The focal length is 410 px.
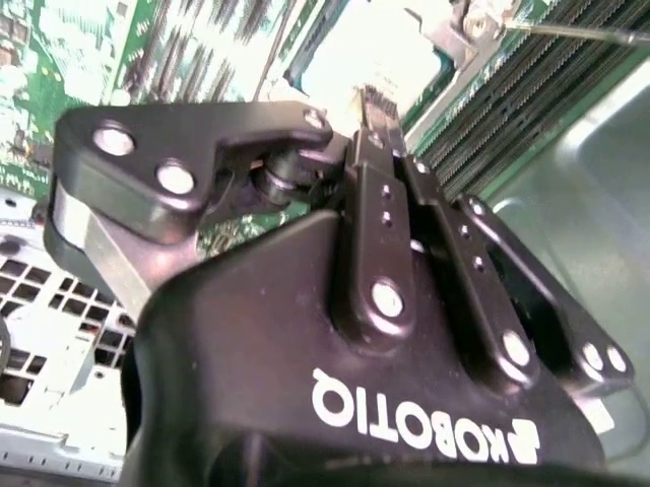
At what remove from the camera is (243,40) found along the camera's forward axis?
0.488ft

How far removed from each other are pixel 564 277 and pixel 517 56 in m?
0.088

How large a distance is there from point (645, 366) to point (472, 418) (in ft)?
0.318

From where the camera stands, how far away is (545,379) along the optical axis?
75 mm

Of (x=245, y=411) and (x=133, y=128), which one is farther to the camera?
(x=133, y=128)

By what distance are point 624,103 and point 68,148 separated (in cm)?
19.7

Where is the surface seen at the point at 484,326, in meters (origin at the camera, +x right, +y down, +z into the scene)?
(0.027, 0.014, 0.068)

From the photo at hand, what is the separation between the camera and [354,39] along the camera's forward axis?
0.144 m

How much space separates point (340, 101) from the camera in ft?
0.526

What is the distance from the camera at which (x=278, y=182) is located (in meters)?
0.105

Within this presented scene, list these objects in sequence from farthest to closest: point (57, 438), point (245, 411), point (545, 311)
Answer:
point (57, 438) → point (545, 311) → point (245, 411)

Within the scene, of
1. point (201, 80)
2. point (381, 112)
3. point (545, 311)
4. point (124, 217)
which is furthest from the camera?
point (201, 80)

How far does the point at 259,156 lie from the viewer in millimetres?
102

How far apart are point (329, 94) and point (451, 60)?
0.156ft

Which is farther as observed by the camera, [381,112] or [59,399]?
[59,399]

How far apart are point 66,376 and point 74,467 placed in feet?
0.206

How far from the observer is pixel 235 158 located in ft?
0.295

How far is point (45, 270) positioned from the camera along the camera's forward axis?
0.245 metres

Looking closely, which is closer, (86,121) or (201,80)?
(86,121)

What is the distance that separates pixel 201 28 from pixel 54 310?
185mm

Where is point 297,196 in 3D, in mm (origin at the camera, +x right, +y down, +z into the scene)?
(-7, -12, 107)

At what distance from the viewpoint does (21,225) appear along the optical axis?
0.229 meters

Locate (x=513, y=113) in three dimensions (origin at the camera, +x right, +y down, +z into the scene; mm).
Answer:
(80, -55, 171)
